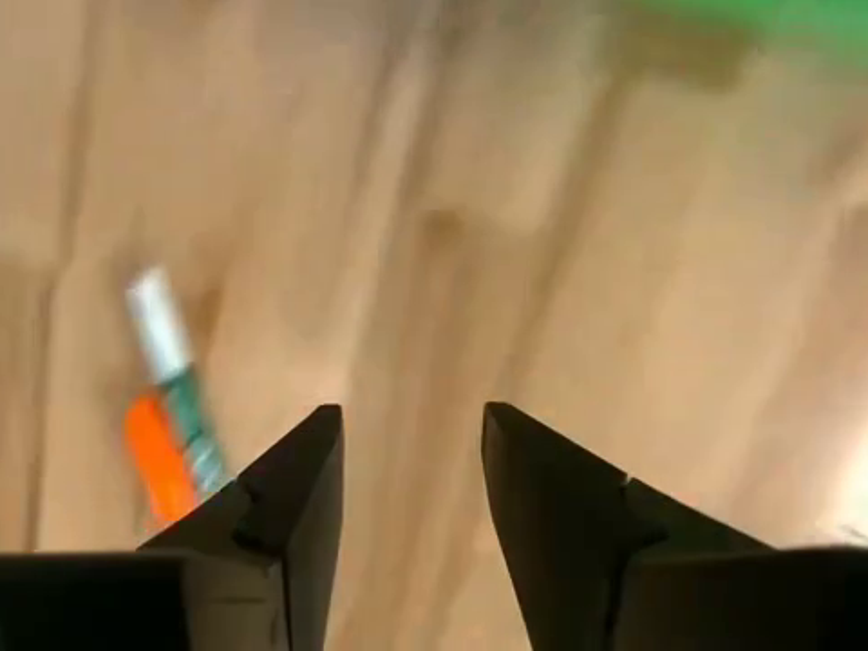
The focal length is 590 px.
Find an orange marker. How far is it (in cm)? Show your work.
Pixel: (149, 434)
Edge pixels: (137, 466), (180, 450)
Span in the image = sqrt((180 - 137)^2 + (466 - 450)^2) = 46 px
True span ≈ 1.5 cm
Depth = focal length * true span / span in the image = 590 * 1.5 / 46 = 19.2 cm
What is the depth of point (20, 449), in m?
0.19
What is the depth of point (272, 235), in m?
0.17
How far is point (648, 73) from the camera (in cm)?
16.7
